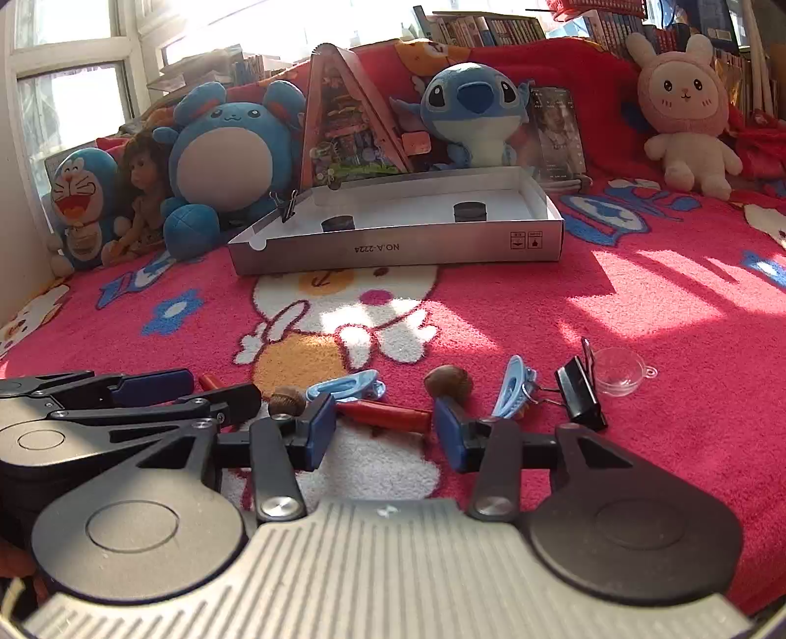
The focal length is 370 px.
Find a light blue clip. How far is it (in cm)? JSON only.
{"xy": [361, 385], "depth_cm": 17.5}
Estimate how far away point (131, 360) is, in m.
0.246
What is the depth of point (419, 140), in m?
0.485
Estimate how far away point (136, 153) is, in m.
0.456
